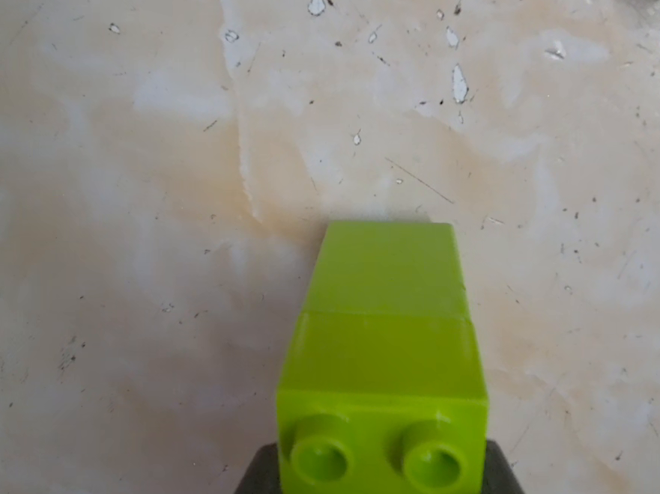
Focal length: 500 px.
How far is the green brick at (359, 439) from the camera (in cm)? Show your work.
Actual size ≈ 3.1 cm
Opposite edges: (279, 439), (484, 439)
Apparent size = 484 − 279 = 205 px
Distance = focal length × actual size / apparent size = 500 × 3.1 / 205 = 7.6 cm
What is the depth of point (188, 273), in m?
0.139
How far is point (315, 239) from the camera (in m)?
0.135
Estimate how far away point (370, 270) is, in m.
0.106
